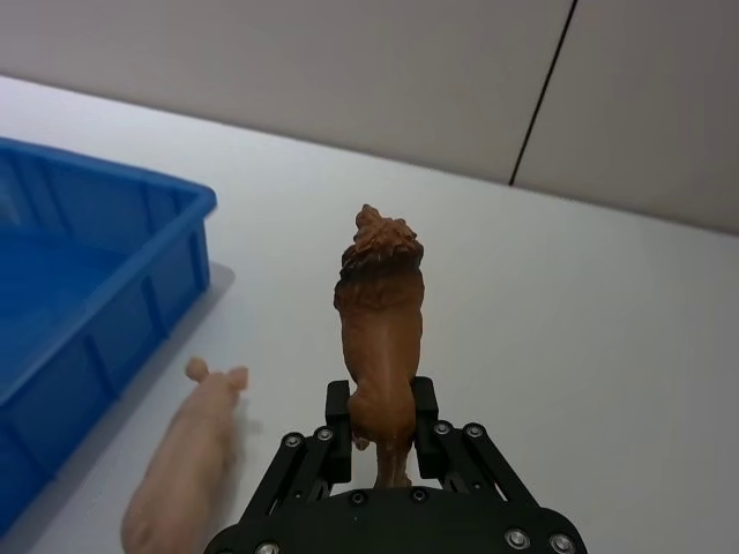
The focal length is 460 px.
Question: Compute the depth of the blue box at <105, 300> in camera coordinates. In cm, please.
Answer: Roughly 21.2 cm from the viewpoint.

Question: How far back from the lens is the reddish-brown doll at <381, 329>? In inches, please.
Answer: About 6.4 in.

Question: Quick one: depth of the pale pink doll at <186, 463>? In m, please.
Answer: I'd say 0.180 m.

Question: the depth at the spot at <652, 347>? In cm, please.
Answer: The spot at <652, 347> sits about 33.3 cm away.

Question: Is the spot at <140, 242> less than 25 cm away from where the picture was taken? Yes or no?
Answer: no

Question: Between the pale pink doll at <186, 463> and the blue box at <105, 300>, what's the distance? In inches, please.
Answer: Roughly 3.4 in in a straight line.

